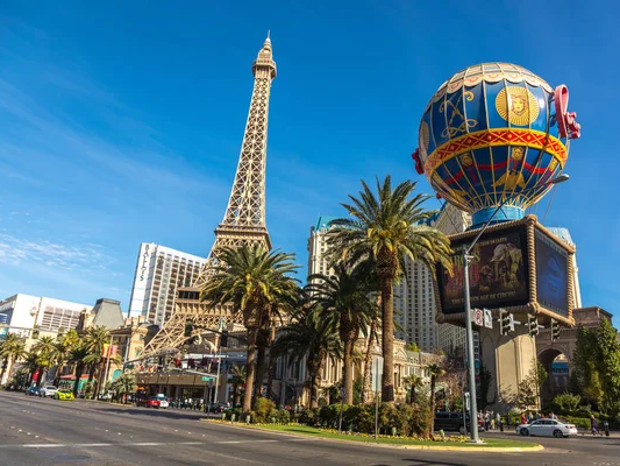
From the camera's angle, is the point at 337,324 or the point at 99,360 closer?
the point at 337,324

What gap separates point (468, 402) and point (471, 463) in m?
8.44

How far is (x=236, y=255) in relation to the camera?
35919mm

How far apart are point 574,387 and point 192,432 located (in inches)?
2092

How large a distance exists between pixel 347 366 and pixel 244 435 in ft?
35.7

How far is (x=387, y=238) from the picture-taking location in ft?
92.0

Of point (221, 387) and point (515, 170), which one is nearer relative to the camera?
point (515, 170)

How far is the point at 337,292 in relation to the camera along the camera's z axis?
34331 mm

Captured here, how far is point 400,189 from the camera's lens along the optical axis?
2903cm

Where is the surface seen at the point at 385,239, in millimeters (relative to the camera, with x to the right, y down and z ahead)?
(4435, 378, 27854)

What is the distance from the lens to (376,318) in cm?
3556

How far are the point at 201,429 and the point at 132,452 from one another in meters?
12.1

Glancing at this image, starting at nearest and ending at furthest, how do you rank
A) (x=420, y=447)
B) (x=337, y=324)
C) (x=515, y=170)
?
1. (x=420, y=447)
2. (x=337, y=324)
3. (x=515, y=170)

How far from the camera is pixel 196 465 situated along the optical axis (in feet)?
38.7

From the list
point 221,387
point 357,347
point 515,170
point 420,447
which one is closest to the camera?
point 420,447

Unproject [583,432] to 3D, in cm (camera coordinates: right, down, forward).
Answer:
(2257, 1647, 3881)

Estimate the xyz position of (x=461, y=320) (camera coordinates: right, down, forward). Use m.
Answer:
(16.28, 9.45, 50.96)

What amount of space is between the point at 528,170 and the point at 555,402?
936 inches

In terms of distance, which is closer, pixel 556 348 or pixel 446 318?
pixel 446 318

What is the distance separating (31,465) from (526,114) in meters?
45.4

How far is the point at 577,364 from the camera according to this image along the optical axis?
169ft

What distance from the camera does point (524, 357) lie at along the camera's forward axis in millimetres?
48487

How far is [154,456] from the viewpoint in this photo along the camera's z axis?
13.2 m
